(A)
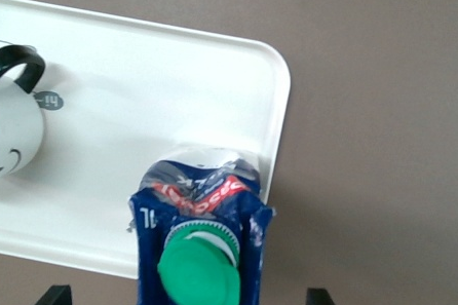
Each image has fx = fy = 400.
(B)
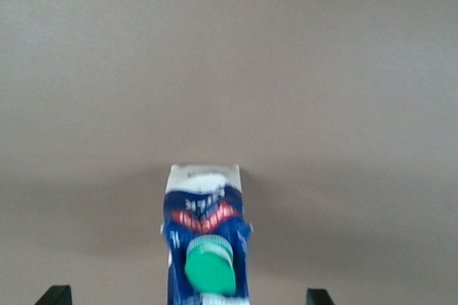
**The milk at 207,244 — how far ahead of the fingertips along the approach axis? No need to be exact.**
4 inches

